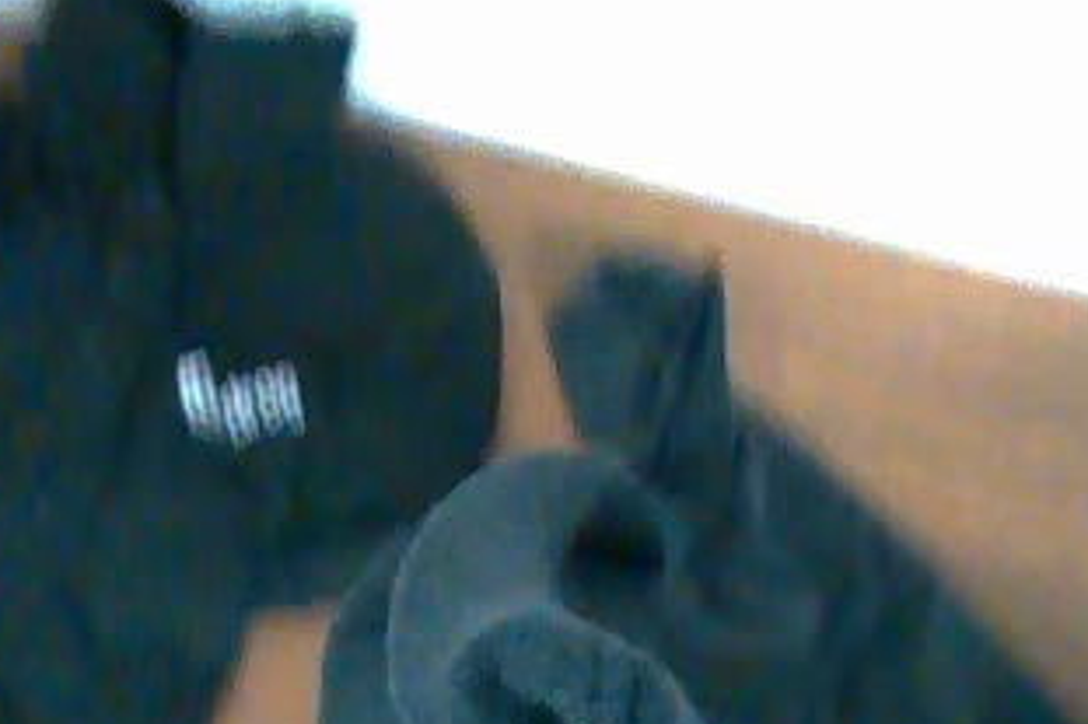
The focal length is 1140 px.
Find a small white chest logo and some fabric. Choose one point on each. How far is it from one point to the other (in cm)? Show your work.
Small white chest logo: pixel (243, 407), depth ≈ 43.6 cm
Fabric: pixel (26, 379), depth ≈ 43.5 cm
Offset in the image plane ≈ 8.4 cm
Depth offset = 43.6 - 43.5 = 0.1 cm
Straight-line distance = √(offset in the image plane² + depth offset²) = √(8.4² + 0.1²) = 8.4 cm
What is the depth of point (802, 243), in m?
0.527
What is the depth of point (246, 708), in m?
0.407
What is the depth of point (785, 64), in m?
0.459
